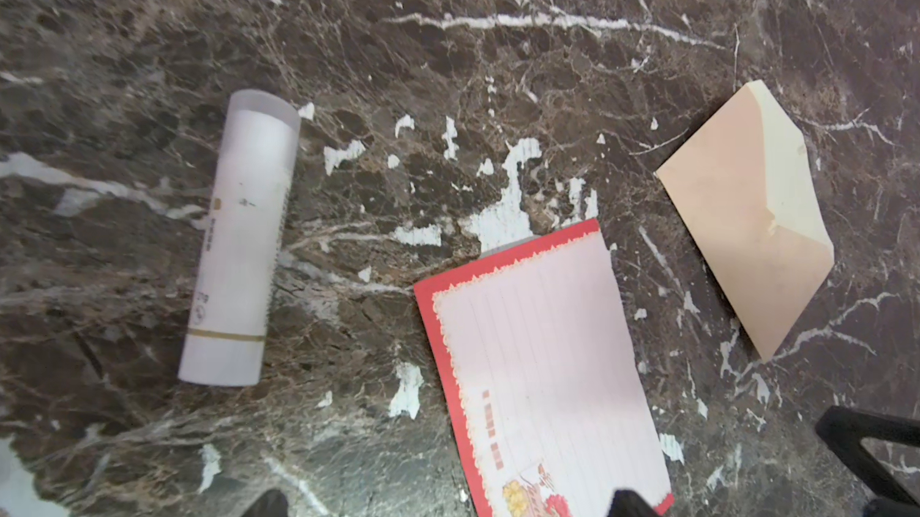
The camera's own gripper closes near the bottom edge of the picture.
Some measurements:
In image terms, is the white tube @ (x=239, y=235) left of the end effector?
yes

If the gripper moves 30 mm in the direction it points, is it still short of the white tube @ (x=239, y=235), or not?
yes

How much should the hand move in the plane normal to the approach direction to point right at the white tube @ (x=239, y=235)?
69 mm to the left, 37 mm up

